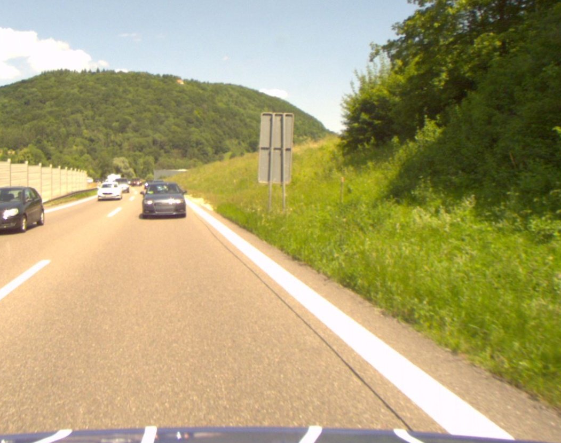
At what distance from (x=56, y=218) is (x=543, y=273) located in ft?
60.9

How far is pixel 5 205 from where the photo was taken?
44.2ft

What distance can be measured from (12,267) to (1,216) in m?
5.21

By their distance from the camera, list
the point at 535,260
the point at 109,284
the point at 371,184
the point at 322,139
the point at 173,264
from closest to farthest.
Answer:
the point at 109,284
the point at 535,260
the point at 173,264
the point at 371,184
the point at 322,139

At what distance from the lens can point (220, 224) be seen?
53.7ft

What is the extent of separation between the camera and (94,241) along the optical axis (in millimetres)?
12283

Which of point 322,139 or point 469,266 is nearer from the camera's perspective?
point 469,266

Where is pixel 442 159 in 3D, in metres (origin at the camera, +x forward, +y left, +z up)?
(15.48, -4.29, 1.81)

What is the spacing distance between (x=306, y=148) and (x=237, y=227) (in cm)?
3017

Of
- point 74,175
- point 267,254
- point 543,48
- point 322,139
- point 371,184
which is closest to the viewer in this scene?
point 267,254

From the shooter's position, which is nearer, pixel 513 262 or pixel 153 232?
pixel 513 262

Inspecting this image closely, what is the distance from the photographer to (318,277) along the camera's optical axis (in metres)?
8.17

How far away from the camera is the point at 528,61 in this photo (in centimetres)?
1389

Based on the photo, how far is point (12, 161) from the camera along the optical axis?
28.3 m

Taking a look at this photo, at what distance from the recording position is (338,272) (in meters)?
7.95

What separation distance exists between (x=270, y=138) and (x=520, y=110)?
646 centimetres

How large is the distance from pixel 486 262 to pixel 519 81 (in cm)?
734

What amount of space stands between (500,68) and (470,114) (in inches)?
59.7

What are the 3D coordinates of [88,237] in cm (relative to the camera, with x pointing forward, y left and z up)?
(1309, 552, -51)

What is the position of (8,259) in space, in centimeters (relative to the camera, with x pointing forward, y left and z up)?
(956, 593, -87)

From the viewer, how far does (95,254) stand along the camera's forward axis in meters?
10.2

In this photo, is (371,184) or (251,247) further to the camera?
(371,184)

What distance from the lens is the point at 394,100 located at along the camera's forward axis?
25.5 metres
